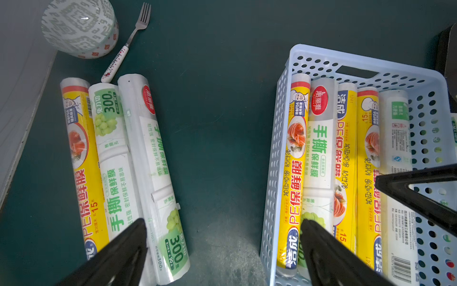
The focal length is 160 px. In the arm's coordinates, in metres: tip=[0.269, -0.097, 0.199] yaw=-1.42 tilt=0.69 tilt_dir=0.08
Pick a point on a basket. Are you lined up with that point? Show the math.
Basket: at (318, 62)
Going straight down, the gripper lands at: (220, 196)
Error right in the picture ≈ 0.163 m
Error up in the picture ≈ 0.208 m
Picture right, in the arm's axes = (cos(yaw), sin(yaw)) = (cos(-1.42), sin(-1.42)) = (0.150, -0.989)
Picture up, in the arm's axes = (-sin(yaw), cos(yaw)) = (0.989, 0.150)
Move = error right · picture right + error up · picture up = 0.163 · (0.150, -0.989) + 0.208 · (0.989, 0.150) = (0.230, -0.130) m
New position = tip + move = (0.269, -0.097) + (0.230, -0.130) = (0.499, -0.227) m
Length of the move = √(0.230² + (-0.130)²) = 0.264 m
Lined up (within 0.02 m)? 0.264 ≥ 0.02, so no
